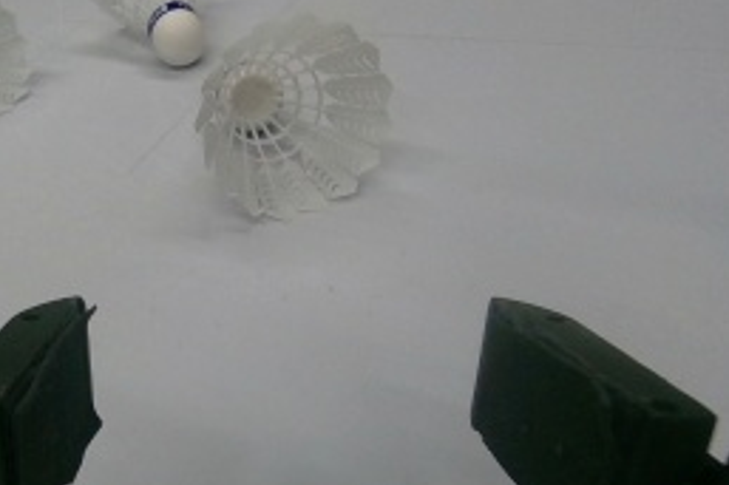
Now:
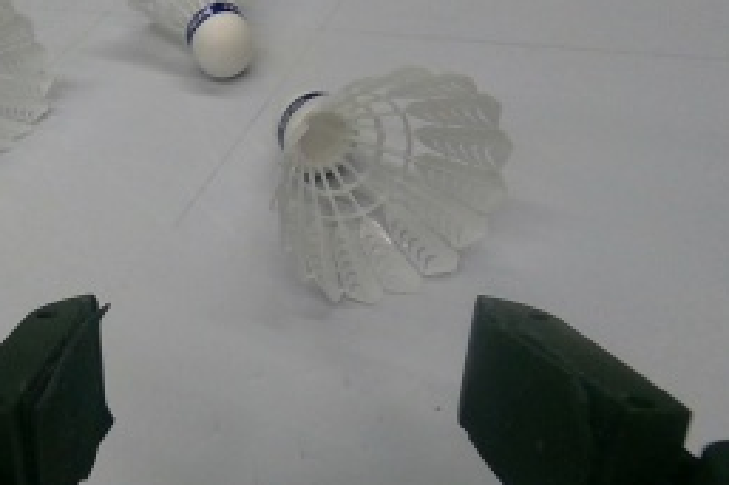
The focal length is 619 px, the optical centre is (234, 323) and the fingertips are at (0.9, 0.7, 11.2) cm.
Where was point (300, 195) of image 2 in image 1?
[230, 139]
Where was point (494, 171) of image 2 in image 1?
[382, 110]
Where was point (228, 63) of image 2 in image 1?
[182, 52]
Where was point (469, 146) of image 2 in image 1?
[362, 91]
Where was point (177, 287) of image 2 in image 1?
[128, 217]
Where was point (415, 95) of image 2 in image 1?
[318, 49]
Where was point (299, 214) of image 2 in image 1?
[227, 152]
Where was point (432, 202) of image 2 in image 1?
[338, 143]
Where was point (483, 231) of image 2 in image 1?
[377, 160]
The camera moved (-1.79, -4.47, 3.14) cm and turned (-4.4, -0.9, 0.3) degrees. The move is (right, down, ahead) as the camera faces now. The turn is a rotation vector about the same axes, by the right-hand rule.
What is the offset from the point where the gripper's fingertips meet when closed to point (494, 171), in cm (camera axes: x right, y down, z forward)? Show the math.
Same point in image 1: (382, 110)
Lens distortion: small
Corrected for the turn = (382, 110) rotated by (4.4, 0.9, -0.3) degrees = (396, 53)
Disparity in y = 53 - 171 = -118 px
Pixels from centre = 53 - 323 = -270 px
Depth = (focal length * move down - pixels from centre * move ahead) / disparity = (619 * (-4.47) - (-270) * 3.14) / (-118) = (-2766.93 - (-847.8)) / (-118) = -1919.13 / (-118) = 16.3 cm
Right of the camera = (x - centre x) * depth / focal length = (494 - 234) * 16.3 / 619 = 6.8 cm
Down from the camera = (y - centre y) * depth / focal length = (171 - 323) * 16.3 / 619 = -4.0 cm
Offset = (right, down, depth) - fingertips = (6.8, -4.0, 16.3) - (0.9, 0.7, 11.2) = (5.9, -4.7, 5.1) cm
If I closed now, would that point be between the fingertips? no
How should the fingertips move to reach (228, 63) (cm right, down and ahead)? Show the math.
Same point in image 1: (182, 52)
Lens distortion: small
Corrected for the turn = (182, 52) rotated by (4.4, 0.9, -0.3) degrees = (188, -6)
Disparity in y = -6 - 63 = -69 px
Pixels from centre = -6 - 323 = -329 px
Depth = (focal length * move down - pixels from centre * move ahead) / disparity = (619 * (-4.47) - (-329) * 3.14) / (-69) = (-2766.93 - (-1033.06)) / (-69) = -1733.87 / (-69) = 25.1 cm
Right of the camera = (x - centre x) * depth / focal length = (228 - 234) * 25.1 / 619 = -0.2 cm
Down from the camera = (y - centre y) * depth / focal length = (63 - 323) * 25.1 / 619 = -10.5 cm
Offset = (right, down, depth) - fingertips = (-0.2, -10.5, 25.1) - (0.9, 0.7, 11.2) = (-1.1, -11.2, 13.9) cm
If I closed now, would that point be between the fingertips? no
